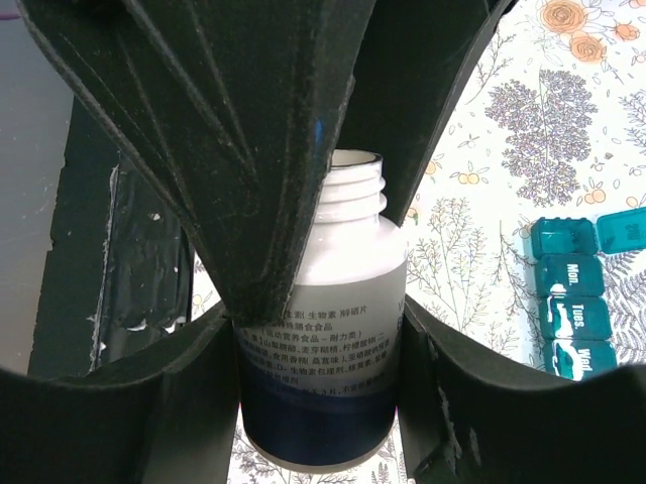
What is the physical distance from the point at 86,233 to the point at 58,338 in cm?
8.9

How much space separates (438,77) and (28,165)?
0.403 metres

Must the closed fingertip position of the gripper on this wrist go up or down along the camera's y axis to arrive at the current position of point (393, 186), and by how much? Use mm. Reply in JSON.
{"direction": "up", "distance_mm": 38}

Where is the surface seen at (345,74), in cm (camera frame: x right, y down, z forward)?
(0.3, -2.7, 6.2)

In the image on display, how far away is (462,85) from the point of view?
0.366 ft

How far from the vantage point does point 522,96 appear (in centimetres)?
33.8

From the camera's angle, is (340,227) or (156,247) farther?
(156,247)

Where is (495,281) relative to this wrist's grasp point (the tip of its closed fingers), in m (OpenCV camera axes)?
(0.130, 0.007, 0.146)

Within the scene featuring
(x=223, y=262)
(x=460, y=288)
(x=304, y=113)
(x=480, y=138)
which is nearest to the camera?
(x=304, y=113)

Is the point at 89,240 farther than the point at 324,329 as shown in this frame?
Yes

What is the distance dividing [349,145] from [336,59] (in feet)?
0.217

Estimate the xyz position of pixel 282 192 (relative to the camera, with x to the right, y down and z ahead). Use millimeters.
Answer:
(-7, -10, 71)

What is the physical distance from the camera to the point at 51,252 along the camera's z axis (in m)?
0.337

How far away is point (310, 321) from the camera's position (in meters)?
0.094

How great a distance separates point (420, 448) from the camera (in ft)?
0.335

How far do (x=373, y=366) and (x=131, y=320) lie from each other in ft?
0.887

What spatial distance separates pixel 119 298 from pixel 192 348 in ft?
0.885

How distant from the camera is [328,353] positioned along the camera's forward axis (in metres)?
0.098

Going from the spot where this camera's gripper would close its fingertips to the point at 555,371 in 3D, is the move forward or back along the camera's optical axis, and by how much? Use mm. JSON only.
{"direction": "forward", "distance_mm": 105}

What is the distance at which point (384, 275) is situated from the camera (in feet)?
0.318

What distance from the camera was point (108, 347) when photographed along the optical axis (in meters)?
0.310

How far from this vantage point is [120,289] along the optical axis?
0.323m

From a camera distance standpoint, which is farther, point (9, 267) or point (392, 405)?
point (9, 267)

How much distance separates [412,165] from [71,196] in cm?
34.5

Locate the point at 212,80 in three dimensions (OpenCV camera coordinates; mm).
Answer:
(-19, -28, 67)

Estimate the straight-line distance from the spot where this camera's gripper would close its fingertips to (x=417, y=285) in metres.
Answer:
0.167

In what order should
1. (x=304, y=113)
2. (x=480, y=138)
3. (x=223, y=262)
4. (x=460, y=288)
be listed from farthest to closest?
(x=480, y=138) → (x=460, y=288) → (x=223, y=262) → (x=304, y=113)
